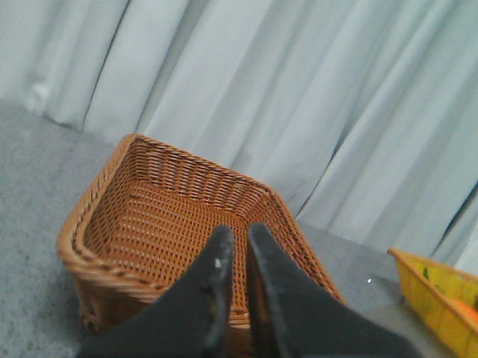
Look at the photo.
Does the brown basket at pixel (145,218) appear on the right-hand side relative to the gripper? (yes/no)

No.

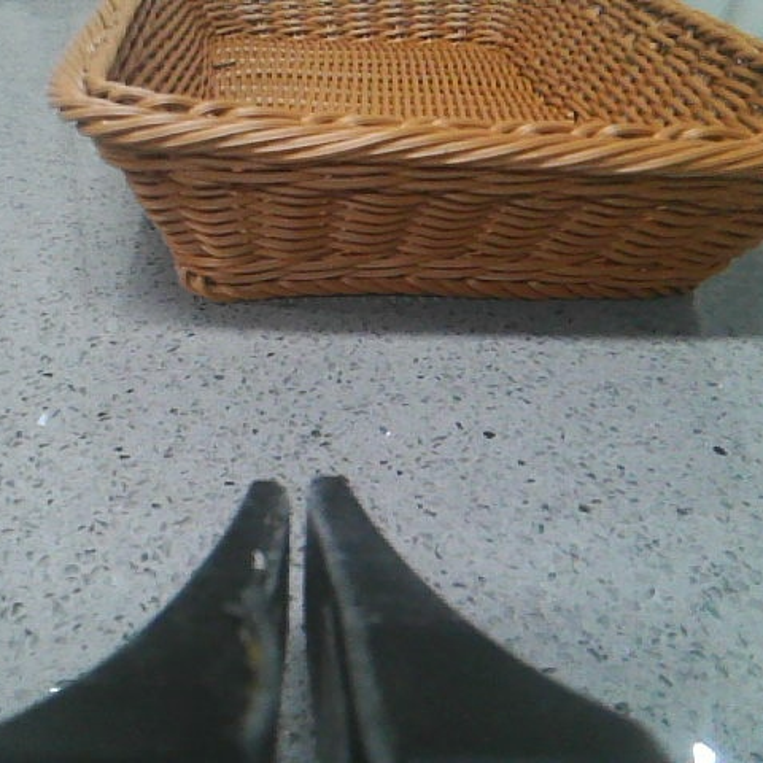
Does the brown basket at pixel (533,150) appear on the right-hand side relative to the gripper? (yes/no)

Yes.

